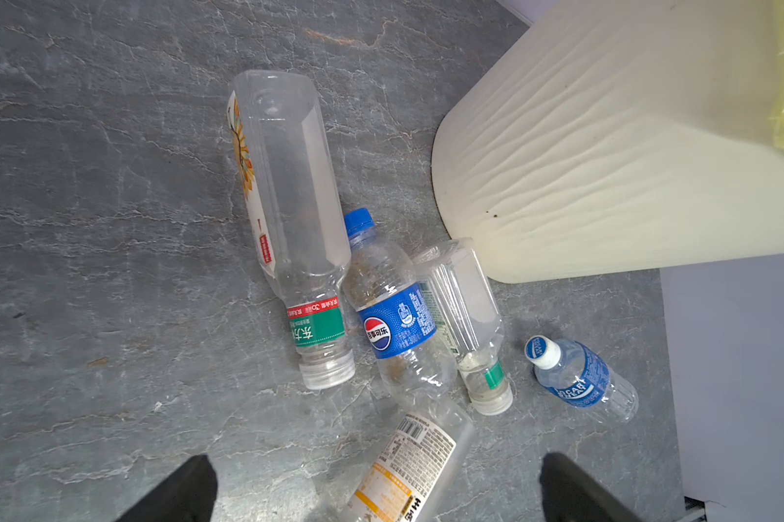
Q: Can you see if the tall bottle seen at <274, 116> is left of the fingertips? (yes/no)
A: yes
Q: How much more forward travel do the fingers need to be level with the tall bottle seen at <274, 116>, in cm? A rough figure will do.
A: 18 cm
